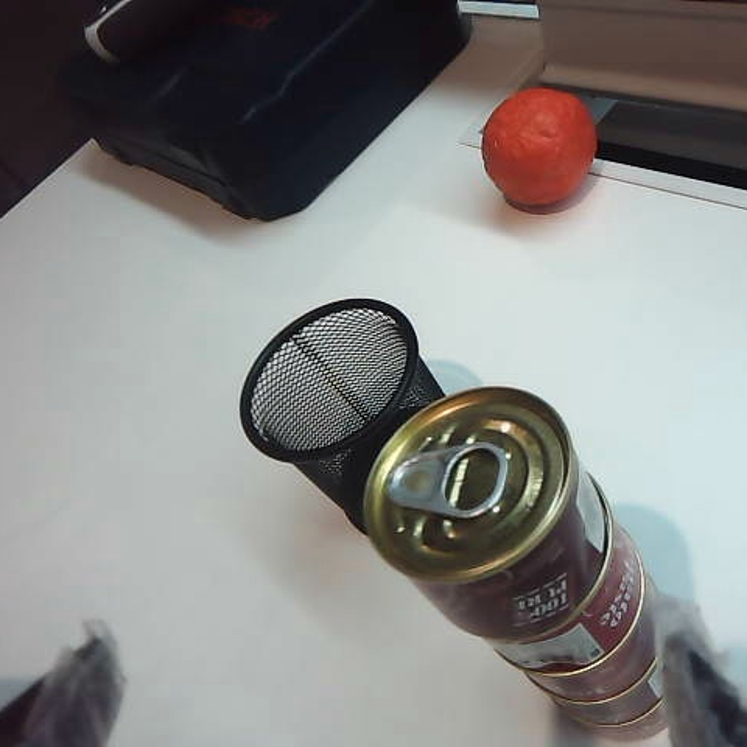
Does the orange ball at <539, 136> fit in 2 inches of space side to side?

Nope

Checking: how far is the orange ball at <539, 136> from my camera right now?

43.5 centimetres

